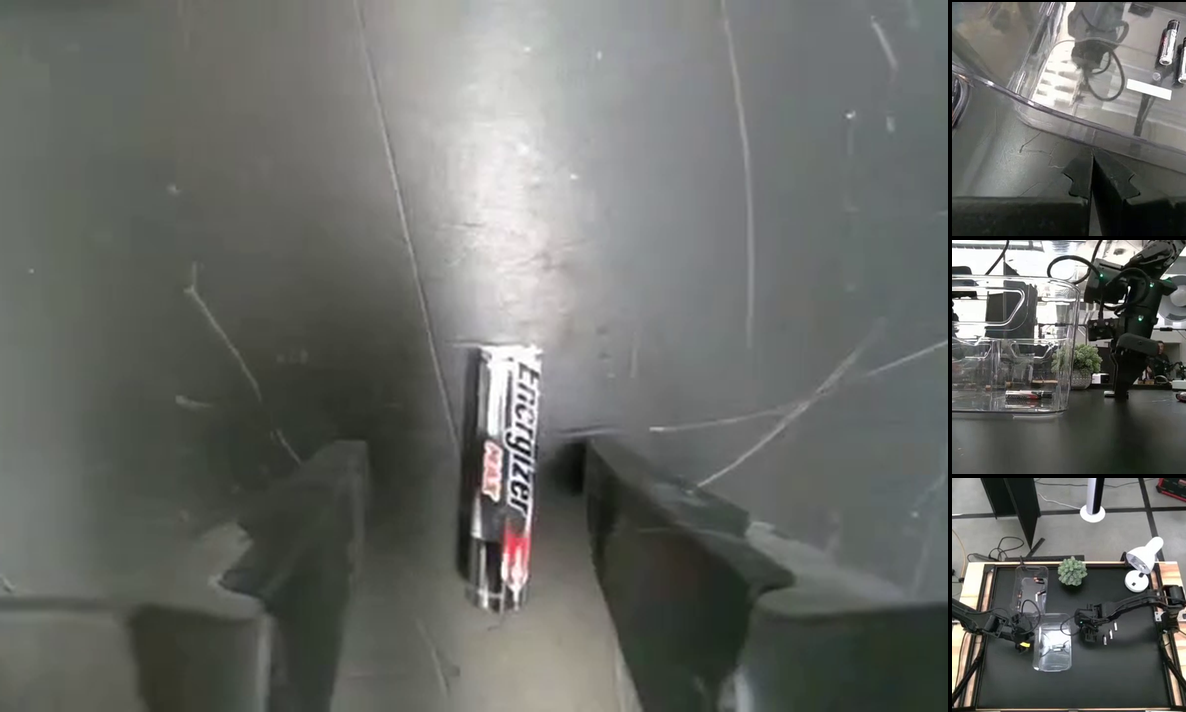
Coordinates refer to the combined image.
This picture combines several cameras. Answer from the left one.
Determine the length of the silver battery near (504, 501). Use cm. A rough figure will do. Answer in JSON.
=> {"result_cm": 4}
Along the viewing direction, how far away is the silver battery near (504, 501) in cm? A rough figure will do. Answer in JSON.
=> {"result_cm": 10}
